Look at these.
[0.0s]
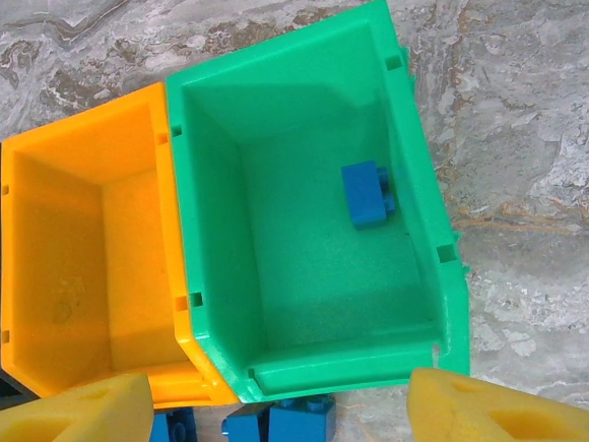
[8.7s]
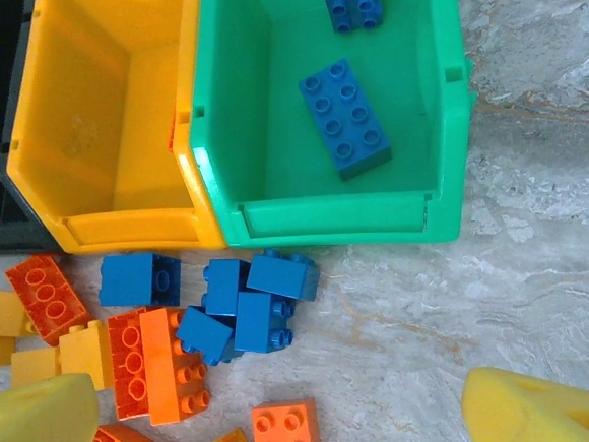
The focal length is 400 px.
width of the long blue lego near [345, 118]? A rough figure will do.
Maybe 3 centimetres.
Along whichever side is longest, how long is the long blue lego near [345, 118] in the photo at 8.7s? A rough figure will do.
Around 7 centimetres, longest side.
